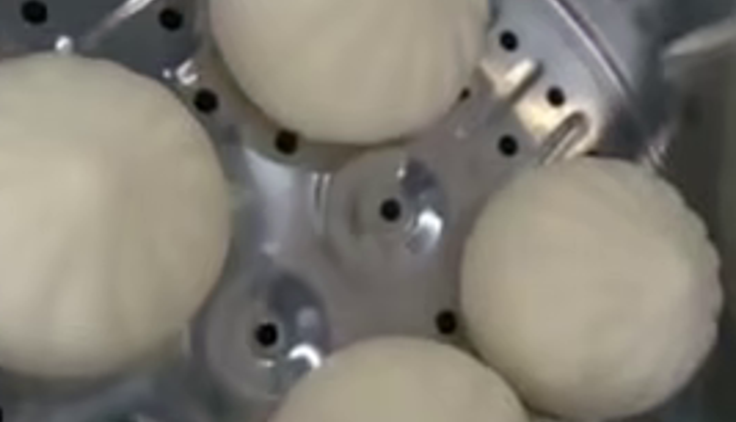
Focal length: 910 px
Q: Quick one: depth of pixel <326, 67>? Tell me briefly.
A: Pixel <326, 67> sits about 9.4 inches away.
Q: Is pixel <525, 81> nearer the camera than pixel <254, 384> is?
A: nope
Q: In this picture, how far from the camera is pixel <232, 357>? Tell me briefly.
A: 9.7 inches from the camera.
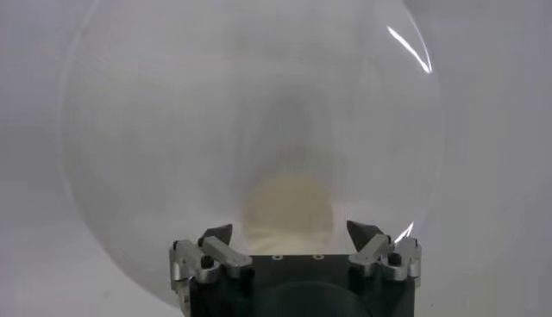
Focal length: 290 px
Q: Quick one: depth of the baozi @ <287, 206>? Tell me briefly.
A: The baozi @ <287, 206> sits about 9.9 inches away.
Q: Is pixel <332, 114> nearer the camera than pixel <502, 89> is?
A: yep
Q: In this picture, how far from the camera is pixel <185, 231>? Tell me briefly.
A: 9.1 inches from the camera.
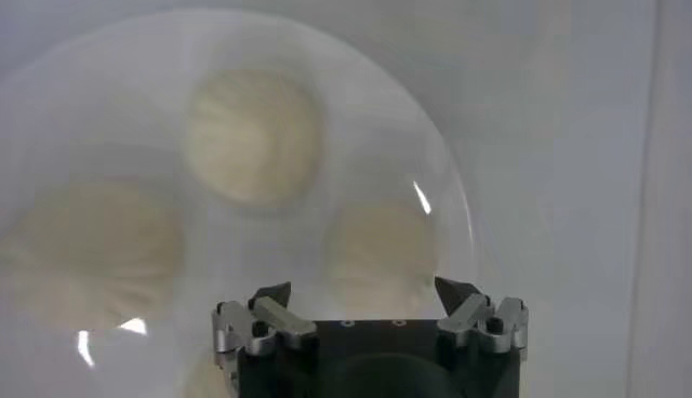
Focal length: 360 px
Q: Quick one: depth of the baozi @ <378, 254>? Tell me briefly.
A: The baozi @ <378, 254> sits about 10.2 inches away.
Q: In this picture, how far from the camera is pixel <111, 280>? Tell me briefly.
A: 8.1 inches from the camera.
